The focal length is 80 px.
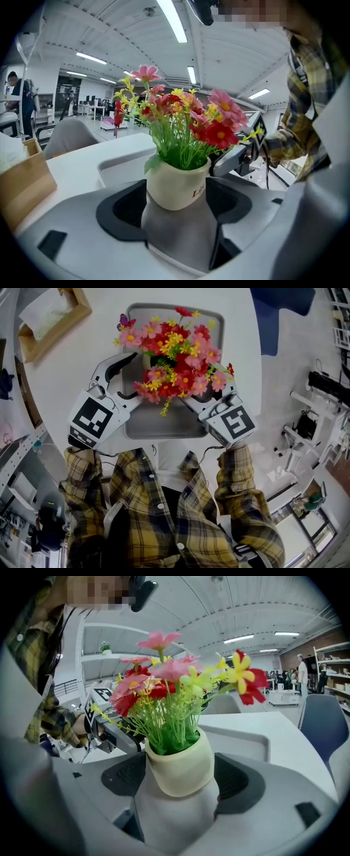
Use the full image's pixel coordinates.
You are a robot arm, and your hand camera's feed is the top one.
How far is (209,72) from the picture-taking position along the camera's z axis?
253.6 cm

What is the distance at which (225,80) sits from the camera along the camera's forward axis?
8.863 feet

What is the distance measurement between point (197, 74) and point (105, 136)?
13.621 feet

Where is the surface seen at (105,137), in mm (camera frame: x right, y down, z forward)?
(-2058, -77, 2003)

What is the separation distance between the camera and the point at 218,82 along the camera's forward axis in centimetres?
308.2

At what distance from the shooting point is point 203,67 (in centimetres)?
230.4

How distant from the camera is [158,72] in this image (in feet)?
10.83

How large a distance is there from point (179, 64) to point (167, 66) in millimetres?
567

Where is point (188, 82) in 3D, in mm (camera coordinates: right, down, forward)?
(614, -2896, 3627)

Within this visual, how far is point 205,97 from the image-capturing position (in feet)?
13.28

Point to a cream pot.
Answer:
(177, 186)

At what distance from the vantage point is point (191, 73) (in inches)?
94.93

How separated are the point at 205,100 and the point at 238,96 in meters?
1.78

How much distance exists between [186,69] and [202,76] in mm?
701

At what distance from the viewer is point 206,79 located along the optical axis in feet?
10.27
